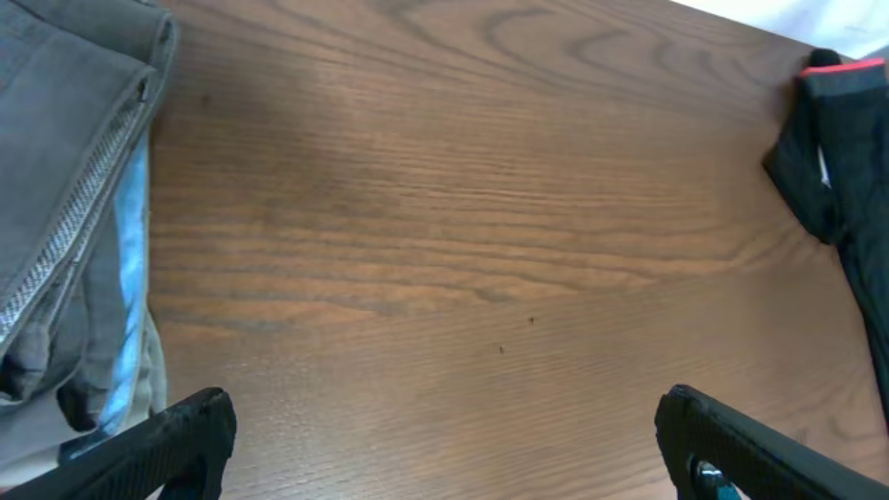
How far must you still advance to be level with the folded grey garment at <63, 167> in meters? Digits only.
0.114
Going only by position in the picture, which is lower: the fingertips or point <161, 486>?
point <161, 486>
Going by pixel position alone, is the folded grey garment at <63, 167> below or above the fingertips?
above
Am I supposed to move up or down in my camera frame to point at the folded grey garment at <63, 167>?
up
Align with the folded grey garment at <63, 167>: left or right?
left
